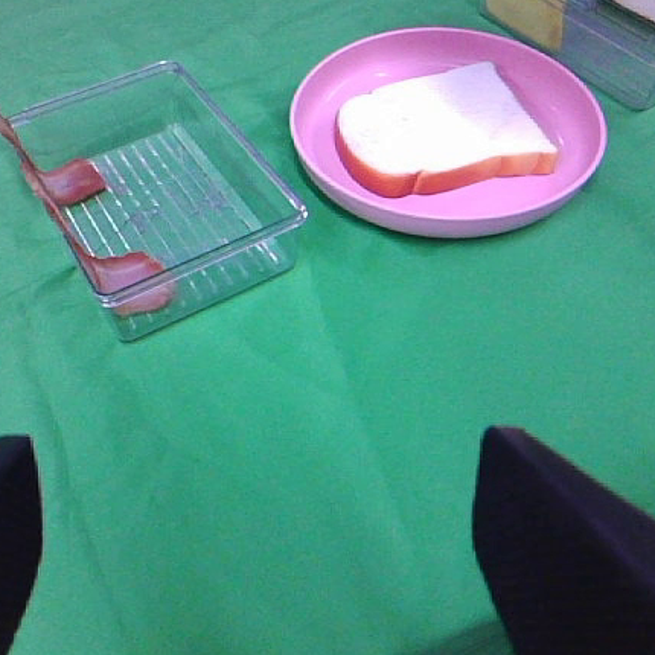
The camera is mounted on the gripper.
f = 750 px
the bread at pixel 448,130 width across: 0.133m
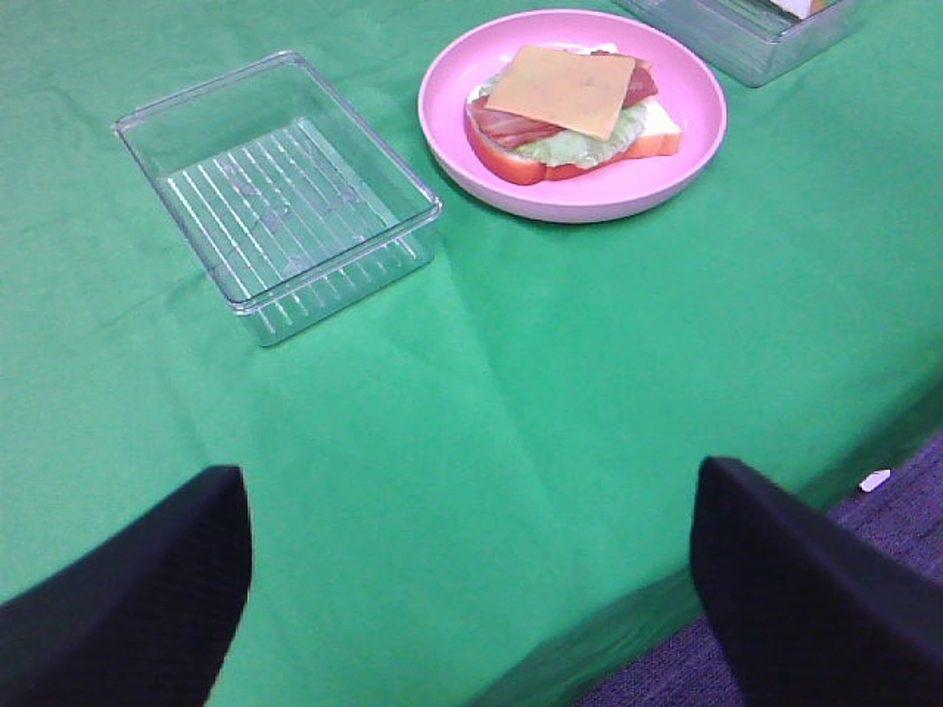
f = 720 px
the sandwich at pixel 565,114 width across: 0.134m
